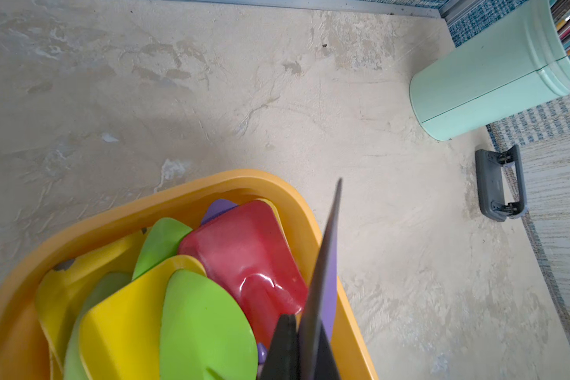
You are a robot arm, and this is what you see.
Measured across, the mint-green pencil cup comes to ten centimetres.
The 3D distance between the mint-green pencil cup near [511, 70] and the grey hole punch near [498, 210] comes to twenty-one centimetres.
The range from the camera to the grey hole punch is thirty-nine centimetres.
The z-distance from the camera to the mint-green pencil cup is twenty-seven centimetres.
